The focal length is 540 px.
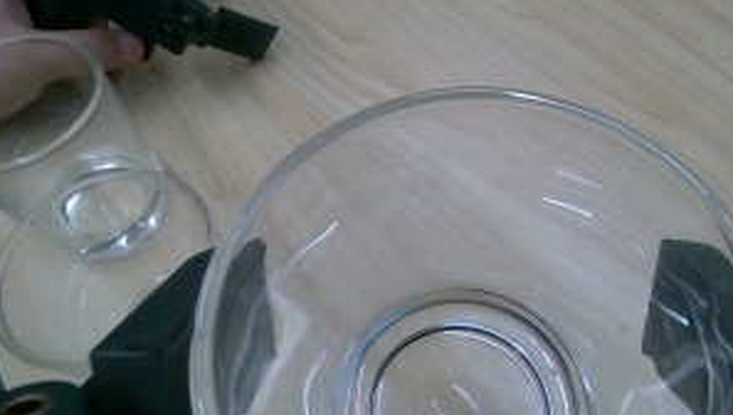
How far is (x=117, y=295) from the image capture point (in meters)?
0.27

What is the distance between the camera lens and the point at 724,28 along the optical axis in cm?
33.2

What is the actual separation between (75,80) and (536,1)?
0.936 ft

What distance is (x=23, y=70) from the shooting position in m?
0.28

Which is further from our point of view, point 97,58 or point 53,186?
point 97,58

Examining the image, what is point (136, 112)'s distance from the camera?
0.34 meters

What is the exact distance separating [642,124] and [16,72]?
13.08 inches

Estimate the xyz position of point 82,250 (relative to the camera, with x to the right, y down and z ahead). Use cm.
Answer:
(-13.9, 2.2, 27.6)

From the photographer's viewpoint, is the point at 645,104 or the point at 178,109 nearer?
the point at 645,104

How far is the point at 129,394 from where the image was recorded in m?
0.07

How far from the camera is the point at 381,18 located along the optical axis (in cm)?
36.3

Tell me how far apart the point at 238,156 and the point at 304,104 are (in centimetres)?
5.1

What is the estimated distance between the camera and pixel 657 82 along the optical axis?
1.026ft

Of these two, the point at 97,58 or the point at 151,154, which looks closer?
the point at 97,58

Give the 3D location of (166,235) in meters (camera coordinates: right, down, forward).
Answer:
(-0.103, 0.015, 0.287)

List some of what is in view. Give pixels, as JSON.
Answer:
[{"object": "clear glass", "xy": [484, 342]}]

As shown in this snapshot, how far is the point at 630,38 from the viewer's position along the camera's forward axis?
334 millimetres

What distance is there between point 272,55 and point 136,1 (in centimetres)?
8.6
